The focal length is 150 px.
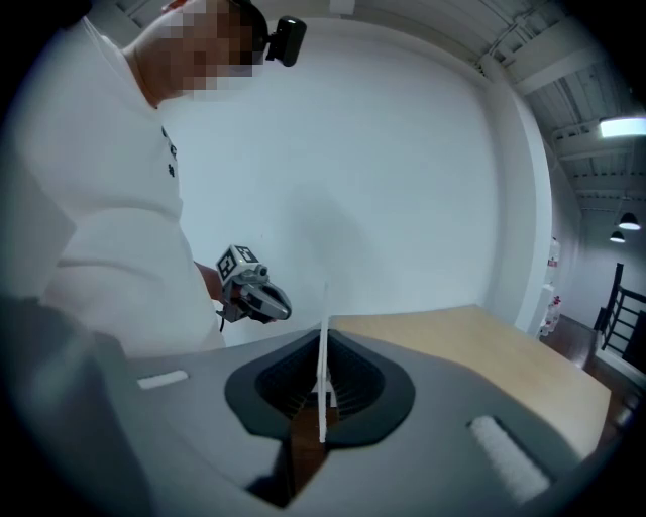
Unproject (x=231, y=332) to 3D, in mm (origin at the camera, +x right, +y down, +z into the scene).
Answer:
(-530, 430, 739)

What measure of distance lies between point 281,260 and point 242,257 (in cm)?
35.5

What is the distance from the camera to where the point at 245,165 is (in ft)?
2.026

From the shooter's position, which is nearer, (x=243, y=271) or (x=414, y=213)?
(x=243, y=271)

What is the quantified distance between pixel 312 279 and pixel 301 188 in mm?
416

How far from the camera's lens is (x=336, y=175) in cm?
63.5

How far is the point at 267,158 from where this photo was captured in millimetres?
616

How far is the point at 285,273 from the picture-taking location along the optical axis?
27.24 inches

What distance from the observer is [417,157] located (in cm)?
62.6

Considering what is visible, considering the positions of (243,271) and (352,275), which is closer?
(243,271)

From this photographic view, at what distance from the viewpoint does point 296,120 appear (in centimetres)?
58.9

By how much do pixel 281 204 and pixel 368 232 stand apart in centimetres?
41.8

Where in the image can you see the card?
(323, 343)

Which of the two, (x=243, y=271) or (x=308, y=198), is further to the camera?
(x=308, y=198)

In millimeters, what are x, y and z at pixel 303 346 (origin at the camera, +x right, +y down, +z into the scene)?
(-13, 54, 84)

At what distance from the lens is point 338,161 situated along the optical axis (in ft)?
2.053

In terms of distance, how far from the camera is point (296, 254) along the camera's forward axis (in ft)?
2.238

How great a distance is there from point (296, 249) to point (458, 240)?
34.94 inches
